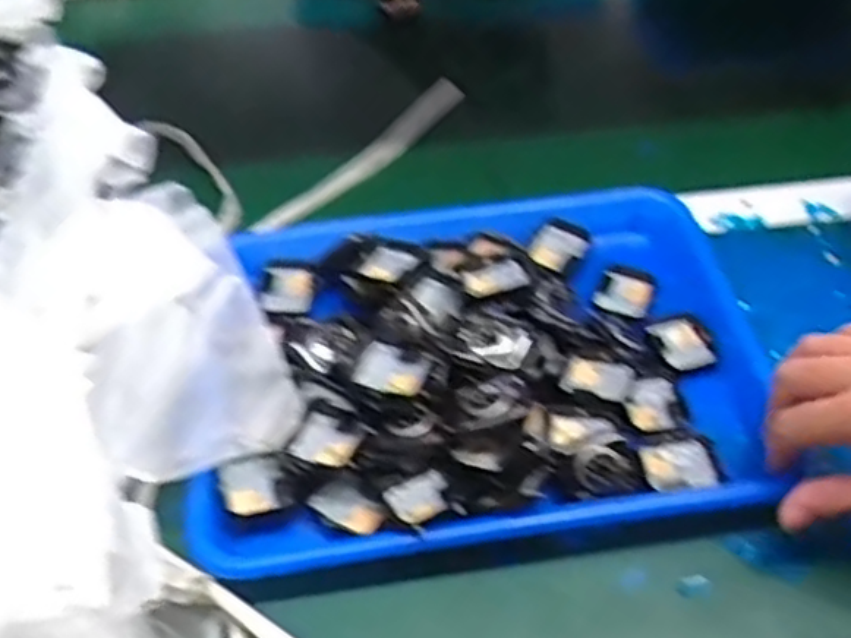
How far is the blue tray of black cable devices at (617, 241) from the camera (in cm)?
52.0
